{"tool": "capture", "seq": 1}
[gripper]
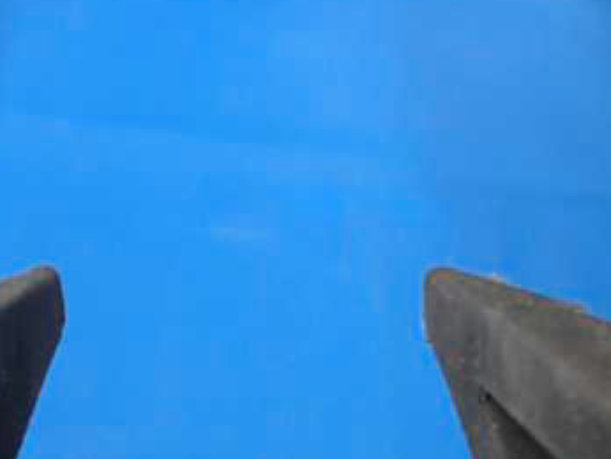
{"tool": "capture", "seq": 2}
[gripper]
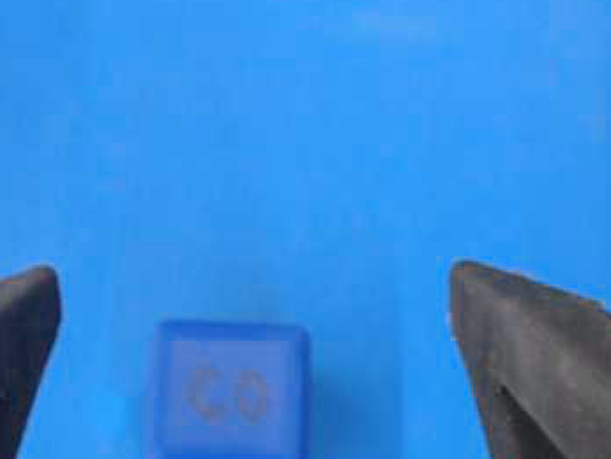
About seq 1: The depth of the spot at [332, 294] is 0.519 m.
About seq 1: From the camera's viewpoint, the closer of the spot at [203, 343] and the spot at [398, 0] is the spot at [203, 343].
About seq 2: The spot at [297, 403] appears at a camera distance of 0.282 m.
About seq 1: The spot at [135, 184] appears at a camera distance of 0.544 m.
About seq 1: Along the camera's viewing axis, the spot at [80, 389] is 0.451 m out.
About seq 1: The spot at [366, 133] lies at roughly 0.607 m from the camera.
